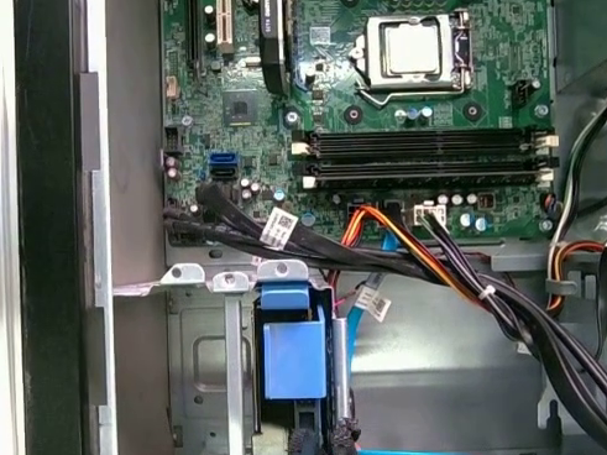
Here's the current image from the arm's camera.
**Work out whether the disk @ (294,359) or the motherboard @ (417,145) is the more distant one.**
the motherboard

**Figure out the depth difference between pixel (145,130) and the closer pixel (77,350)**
about 12.7cm

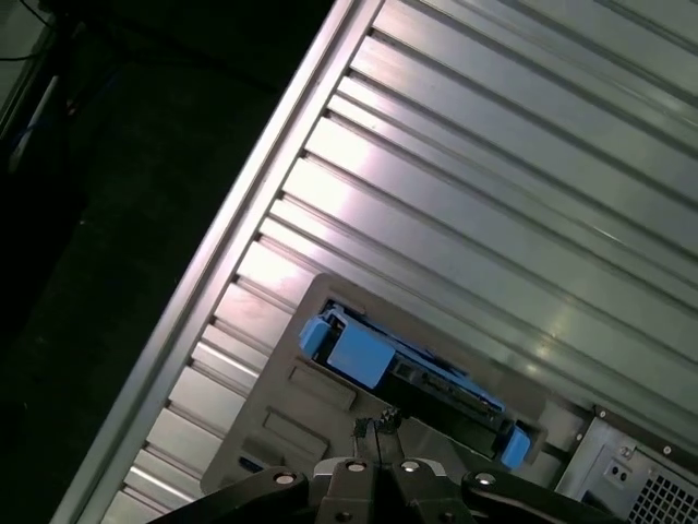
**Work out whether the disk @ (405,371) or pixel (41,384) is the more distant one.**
pixel (41,384)

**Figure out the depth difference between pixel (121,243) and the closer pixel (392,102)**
about 80.9cm

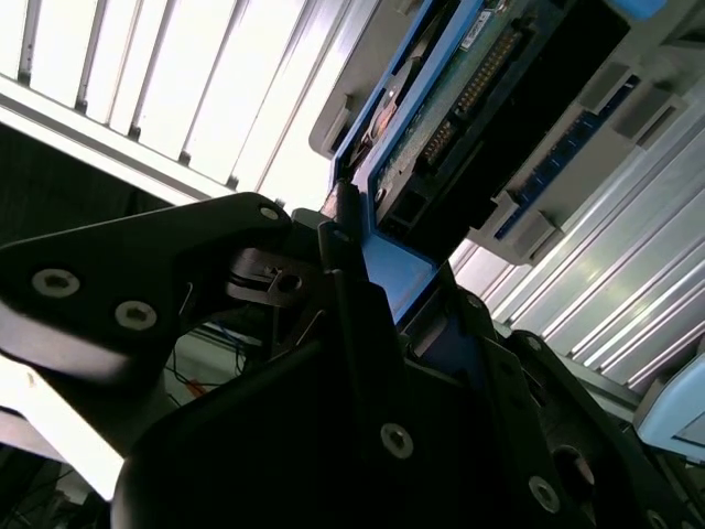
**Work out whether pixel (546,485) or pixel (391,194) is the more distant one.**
pixel (391,194)

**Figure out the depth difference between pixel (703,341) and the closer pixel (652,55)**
about 11.9cm

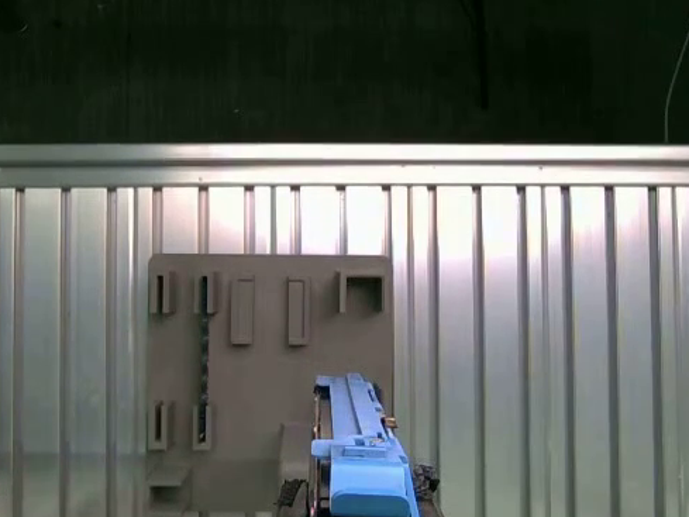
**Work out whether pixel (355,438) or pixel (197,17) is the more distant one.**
pixel (197,17)

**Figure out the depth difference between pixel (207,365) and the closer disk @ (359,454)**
about 32.1cm

